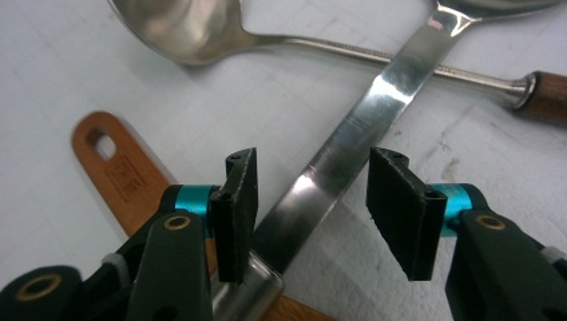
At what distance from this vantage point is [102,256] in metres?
0.119

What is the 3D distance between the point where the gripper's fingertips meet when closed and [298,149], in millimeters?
18

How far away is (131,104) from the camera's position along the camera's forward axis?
146mm

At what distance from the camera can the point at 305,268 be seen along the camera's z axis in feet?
0.355

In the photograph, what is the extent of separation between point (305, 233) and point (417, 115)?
0.072 m

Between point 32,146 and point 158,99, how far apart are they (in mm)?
67

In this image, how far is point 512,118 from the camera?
0.394 ft

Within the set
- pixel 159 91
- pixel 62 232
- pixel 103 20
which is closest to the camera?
pixel 62 232

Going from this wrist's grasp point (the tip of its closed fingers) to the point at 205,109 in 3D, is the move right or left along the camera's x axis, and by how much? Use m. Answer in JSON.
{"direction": "left", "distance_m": 0.047}

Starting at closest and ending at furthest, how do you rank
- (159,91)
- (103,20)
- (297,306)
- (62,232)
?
(297,306) < (62,232) < (159,91) < (103,20)

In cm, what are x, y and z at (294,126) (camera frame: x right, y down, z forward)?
(0.5, -1.5, 13.1)

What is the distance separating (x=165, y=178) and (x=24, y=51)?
0.134m

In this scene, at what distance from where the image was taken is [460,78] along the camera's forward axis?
0.395 feet

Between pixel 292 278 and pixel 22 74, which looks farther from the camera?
pixel 22 74

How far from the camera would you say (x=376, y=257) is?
0.350ft

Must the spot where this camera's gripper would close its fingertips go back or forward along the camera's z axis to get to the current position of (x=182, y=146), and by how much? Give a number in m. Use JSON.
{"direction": "forward", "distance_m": 0.021}

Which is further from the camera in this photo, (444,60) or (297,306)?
(444,60)

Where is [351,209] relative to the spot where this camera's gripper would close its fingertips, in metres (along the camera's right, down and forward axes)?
(0.018, 0.013, 0.002)

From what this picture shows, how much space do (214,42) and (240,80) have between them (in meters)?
0.023

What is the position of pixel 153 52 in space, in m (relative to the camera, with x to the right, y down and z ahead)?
(-0.071, -0.058, 0.157)

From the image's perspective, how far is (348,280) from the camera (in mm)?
105

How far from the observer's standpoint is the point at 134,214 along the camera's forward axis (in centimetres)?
11.4

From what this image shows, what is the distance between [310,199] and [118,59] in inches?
5.29

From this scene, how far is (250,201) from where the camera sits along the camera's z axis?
0.279 ft

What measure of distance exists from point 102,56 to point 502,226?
19.2cm

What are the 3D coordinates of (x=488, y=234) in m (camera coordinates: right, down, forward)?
(0.043, 0.016, 0.060)

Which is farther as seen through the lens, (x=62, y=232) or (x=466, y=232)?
(x=62, y=232)
